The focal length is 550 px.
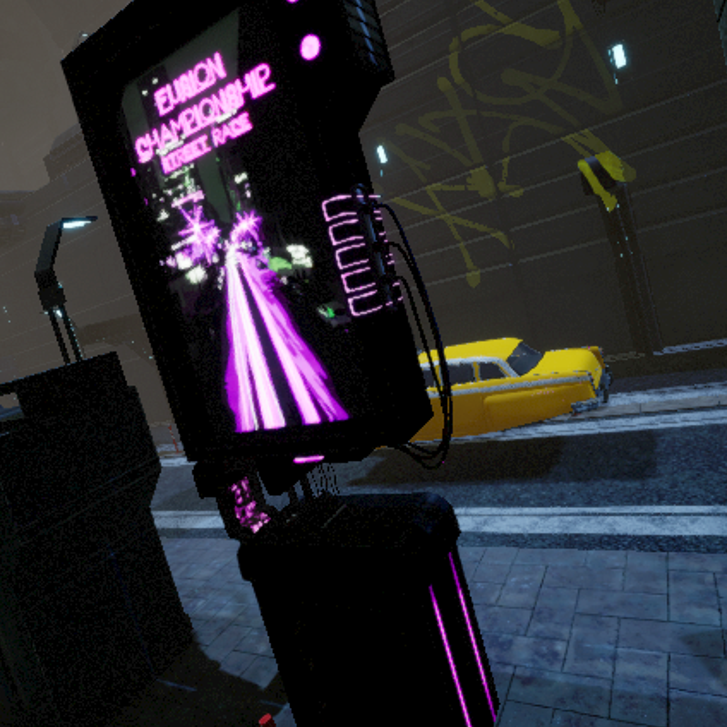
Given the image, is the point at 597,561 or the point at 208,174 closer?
the point at 208,174

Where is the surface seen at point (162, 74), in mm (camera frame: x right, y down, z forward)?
(-1384, -1978, 3585)

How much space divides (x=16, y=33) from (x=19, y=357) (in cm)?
3178

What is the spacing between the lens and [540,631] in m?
5.77

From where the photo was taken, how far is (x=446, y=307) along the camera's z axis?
17.3 m

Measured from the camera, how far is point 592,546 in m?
6.98

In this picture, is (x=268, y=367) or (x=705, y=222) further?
(x=705, y=222)

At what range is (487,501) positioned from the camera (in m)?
8.83

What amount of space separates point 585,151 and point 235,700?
14.1 metres

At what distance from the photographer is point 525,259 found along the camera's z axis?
51.3 ft

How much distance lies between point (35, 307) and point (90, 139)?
1096 inches

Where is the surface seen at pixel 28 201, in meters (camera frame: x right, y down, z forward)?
(-16.11, -7.80, 25.01)

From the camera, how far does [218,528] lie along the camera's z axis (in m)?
10.6

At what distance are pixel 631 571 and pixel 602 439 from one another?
3991 millimetres

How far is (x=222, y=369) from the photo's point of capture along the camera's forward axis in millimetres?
4051

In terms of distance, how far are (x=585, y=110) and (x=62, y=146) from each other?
72.0 feet

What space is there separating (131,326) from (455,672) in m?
20.9

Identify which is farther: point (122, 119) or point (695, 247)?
point (695, 247)

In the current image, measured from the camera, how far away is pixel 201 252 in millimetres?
3842

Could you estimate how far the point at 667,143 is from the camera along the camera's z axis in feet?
44.1

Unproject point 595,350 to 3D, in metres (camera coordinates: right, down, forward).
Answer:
(4.03, -0.25, 9.90)

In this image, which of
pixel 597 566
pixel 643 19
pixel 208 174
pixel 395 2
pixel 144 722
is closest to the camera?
pixel 208 174

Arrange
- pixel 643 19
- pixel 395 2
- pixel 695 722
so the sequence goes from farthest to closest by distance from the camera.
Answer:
pixel 395 2 → pixel 643 19 → pixel 695 722
